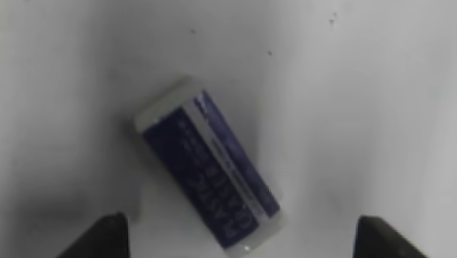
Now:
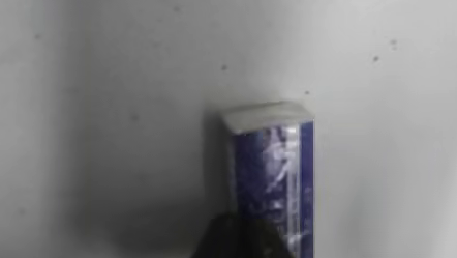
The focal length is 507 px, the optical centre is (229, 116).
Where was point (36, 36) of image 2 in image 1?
[25, 0]
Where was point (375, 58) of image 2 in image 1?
[328, 14]
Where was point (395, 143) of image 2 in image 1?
[354, 92]
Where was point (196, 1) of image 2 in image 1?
out of view
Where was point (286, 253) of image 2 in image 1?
on the gripper
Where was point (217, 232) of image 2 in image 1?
on the gripper
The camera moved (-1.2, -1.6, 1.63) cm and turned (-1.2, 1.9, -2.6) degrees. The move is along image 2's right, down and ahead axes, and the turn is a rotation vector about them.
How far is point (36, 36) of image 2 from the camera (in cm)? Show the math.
Match in image 1: (25, 0)
Lens distortion: small
Corrected for the turn = (25, 0) rotated by (1.2, -1.9, 2.6) degrees = (10, -23)
Shift in y = -23 − 36 = -59 px
Pixels from centre = -23 − 116 = -139 px
Depth = (focal length × move down − pixels from centre × move ahead) / shift = (507 × (-1.6) − (-139) × 1.63) / (-59) = (-811.2 − (-226.57)) / (-59) = -584.63 / (-59) = 9.9 cm
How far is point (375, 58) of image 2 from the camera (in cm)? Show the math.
Match in image 1: (328, 14)
Lens distortion: small
Corrected for the turn = (328, 14) rotated by (1.2, -1.9, 2.6) degrees = (316, 8)
Shift in x = 316 − 375 = -59 px
Pixels from centre = 316 − 229 = 87 px
Depth = (focal length × move right − pixels from centre × move ahead) / shift = (507 × (-1.2) − 87 × 1.63) / (-59) = (-608.4 − 141.81) / (-59) = -750.21 / (-59) = 12.7 cm
